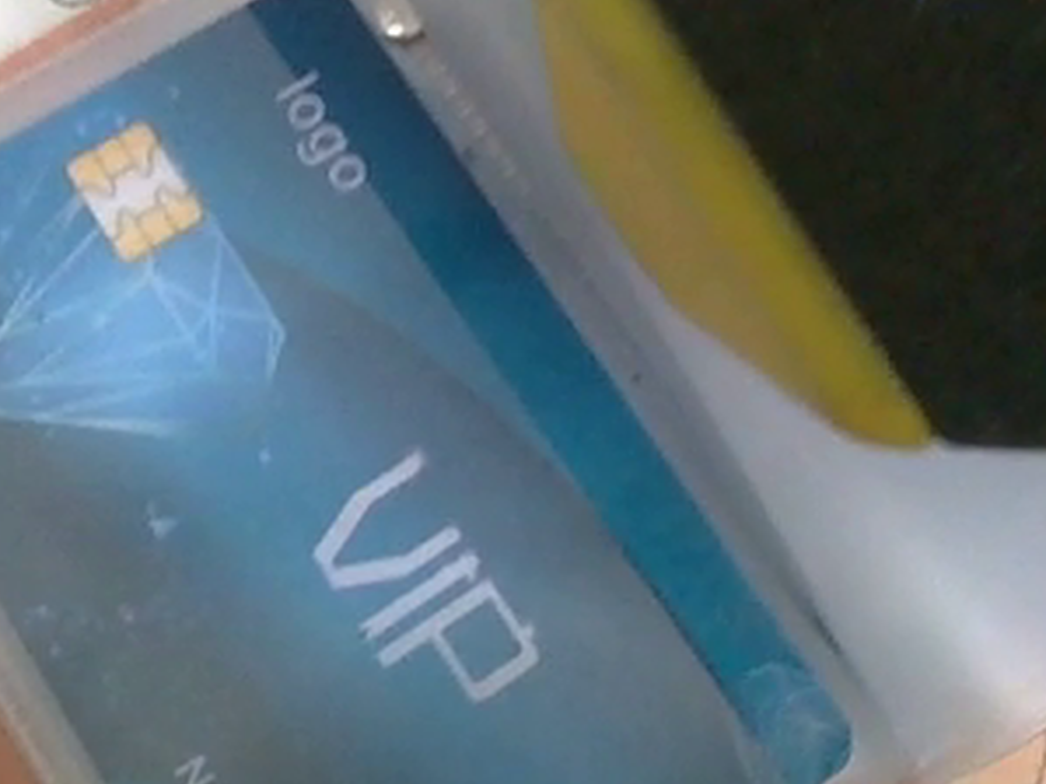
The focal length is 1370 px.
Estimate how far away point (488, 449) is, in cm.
11.9
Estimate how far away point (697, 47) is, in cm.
6.7
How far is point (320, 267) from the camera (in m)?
0.122
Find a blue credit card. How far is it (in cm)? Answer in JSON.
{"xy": [421, 680], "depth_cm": 11.4}
